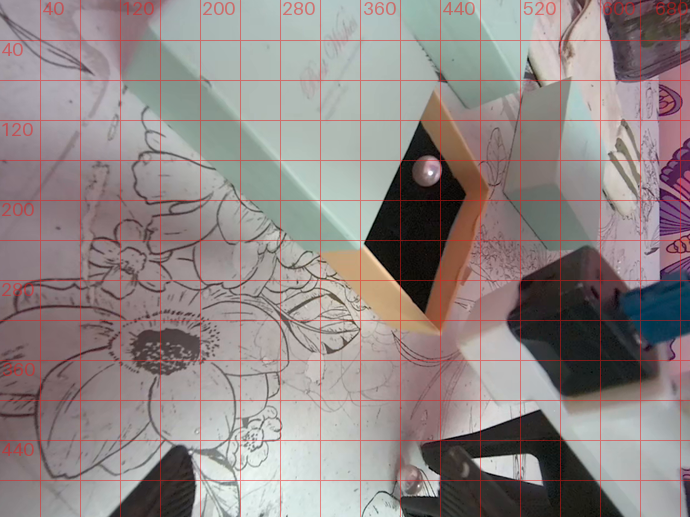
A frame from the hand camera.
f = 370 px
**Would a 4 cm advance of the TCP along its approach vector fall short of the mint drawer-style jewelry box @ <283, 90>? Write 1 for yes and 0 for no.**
1

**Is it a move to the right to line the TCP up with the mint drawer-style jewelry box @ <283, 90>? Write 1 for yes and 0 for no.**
0

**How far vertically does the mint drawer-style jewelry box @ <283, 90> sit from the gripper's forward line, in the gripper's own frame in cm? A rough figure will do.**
8 up

